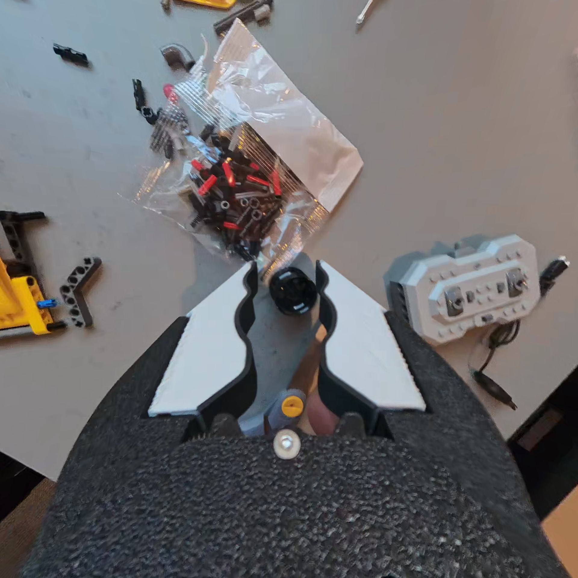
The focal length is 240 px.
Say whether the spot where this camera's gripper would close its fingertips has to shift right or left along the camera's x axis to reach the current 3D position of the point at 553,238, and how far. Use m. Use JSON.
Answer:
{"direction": "right", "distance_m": 0.234}

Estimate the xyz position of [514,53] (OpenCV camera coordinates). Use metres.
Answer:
(0.174, -0.182, 0.187)

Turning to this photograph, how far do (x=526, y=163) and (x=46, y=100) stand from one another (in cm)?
35.2

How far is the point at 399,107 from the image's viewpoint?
182 mm

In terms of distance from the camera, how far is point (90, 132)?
157 millimetres

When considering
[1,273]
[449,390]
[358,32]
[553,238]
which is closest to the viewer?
[449,390]

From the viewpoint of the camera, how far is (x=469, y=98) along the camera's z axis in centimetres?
18.8

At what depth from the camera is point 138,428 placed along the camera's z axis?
58mm

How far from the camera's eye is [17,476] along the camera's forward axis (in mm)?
338

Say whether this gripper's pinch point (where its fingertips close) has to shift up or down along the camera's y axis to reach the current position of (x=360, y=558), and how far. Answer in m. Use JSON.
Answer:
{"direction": "down", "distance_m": 0.056}

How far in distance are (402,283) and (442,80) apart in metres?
0.157

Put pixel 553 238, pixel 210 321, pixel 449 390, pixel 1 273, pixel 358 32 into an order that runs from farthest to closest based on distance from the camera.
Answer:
pixel 553 238
pixel 358 32
pixel 1 273
pixel 210 321
pixel 449 390

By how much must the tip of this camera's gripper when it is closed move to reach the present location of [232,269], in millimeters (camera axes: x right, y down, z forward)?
(-42, 0, 29)

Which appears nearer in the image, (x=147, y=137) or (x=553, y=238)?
(x=147, y=137)

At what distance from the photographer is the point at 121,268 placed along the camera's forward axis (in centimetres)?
17.0

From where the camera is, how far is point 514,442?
253 mm

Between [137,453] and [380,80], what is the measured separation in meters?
0.247

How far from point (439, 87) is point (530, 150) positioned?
9.5cm

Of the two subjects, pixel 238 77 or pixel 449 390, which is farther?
pixel 238 77

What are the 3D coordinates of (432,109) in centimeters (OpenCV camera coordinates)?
(11.0, -13.7, 18.5)

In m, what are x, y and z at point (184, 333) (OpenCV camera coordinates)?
(-0.037, 0.015, 0.085)

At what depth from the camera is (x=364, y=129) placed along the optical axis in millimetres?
180

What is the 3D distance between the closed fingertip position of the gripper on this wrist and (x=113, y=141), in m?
0.142

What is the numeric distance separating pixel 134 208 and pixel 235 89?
0.102 metres

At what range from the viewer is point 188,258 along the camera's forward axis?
17.6 centimetres

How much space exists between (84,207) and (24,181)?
36mm

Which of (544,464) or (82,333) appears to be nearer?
(82,333)
